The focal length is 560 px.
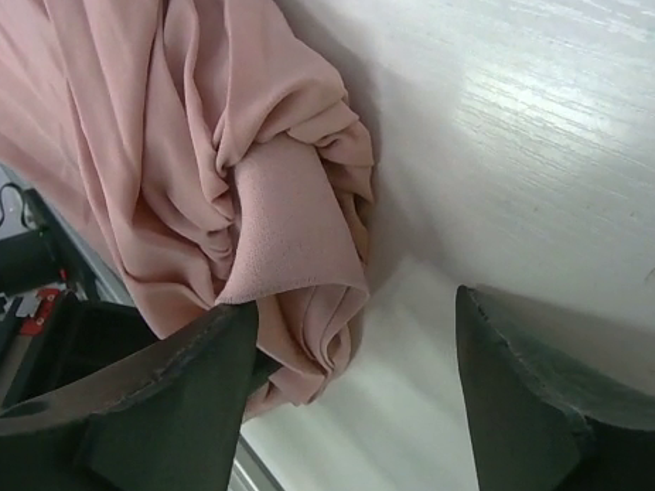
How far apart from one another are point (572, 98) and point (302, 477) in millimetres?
247

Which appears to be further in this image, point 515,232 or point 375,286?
point 375,286

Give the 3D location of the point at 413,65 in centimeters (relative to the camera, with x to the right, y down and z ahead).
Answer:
(2.2, -4.5, 13.7)

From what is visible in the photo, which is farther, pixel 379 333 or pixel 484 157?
pixel 379 333

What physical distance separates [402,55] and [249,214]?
5.6 cm

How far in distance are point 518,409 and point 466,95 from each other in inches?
2.92

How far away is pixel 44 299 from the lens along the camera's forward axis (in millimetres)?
217

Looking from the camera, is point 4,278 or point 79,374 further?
point 4,278

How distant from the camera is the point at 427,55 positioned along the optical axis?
133 mm

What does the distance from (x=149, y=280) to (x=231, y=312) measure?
6.2cm

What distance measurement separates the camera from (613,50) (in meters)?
0.097

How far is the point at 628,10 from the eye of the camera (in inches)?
3.64

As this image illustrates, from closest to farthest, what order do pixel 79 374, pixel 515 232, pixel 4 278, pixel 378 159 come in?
pixel 515 232, pixel 378 159, pixel 79 374, pixel 4 278

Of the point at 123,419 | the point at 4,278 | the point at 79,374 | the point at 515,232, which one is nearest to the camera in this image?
the point at 123,419

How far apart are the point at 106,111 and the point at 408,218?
8.9 centimetres

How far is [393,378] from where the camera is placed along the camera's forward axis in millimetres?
192

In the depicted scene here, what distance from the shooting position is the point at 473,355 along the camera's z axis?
12.4 centimetres

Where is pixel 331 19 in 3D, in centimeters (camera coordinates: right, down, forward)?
(0.1, -6.4, 15.6)

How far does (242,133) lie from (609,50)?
8.4 centimetres

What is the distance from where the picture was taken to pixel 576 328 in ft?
0.408

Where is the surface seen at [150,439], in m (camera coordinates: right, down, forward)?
(-0.025, 0.028, 0.083)

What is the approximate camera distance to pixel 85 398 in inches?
3.24

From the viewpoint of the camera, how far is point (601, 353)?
0.397 ft
